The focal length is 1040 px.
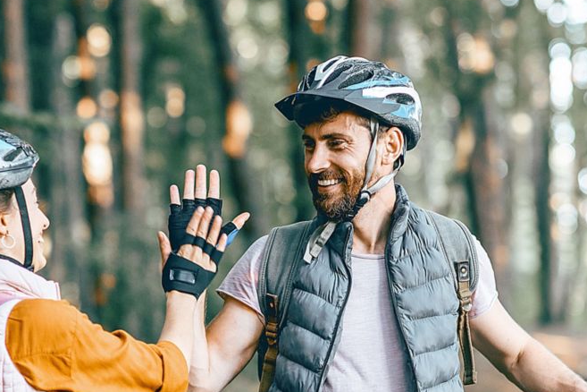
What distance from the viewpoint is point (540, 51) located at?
32673 millimetres

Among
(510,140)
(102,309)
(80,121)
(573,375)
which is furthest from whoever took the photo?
(510,140)

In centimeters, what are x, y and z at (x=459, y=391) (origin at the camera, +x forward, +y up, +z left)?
(344, -65, -55)

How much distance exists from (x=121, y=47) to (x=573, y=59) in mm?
23769

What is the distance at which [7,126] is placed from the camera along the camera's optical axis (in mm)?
10583

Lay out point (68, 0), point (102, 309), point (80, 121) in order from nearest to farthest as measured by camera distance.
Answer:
1. point (80, 121)
2. point (102, 309)
3. point (68, 0)

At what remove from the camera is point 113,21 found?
16220 millimetres

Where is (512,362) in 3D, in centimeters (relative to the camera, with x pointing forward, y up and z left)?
(364, -58, -76)

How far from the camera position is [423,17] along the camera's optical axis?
78.6 ft

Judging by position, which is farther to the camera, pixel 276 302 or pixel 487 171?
pixel 487 171

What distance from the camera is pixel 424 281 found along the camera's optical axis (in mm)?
3392

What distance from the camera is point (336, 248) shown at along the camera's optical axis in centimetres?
343

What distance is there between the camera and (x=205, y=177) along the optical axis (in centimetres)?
325

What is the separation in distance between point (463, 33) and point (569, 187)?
1174 inches

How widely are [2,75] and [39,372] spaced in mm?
10870

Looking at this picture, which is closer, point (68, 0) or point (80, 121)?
point (80, 121)

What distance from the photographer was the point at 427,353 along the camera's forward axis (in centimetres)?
330

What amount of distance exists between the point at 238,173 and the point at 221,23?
102 inches

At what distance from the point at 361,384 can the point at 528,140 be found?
3890 cm

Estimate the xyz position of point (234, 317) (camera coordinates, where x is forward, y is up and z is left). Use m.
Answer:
(3.48, -0.41, 0.20)

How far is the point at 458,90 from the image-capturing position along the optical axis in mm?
20729

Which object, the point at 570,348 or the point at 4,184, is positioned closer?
the point at 4,184

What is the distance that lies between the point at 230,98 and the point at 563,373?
13.0 metres
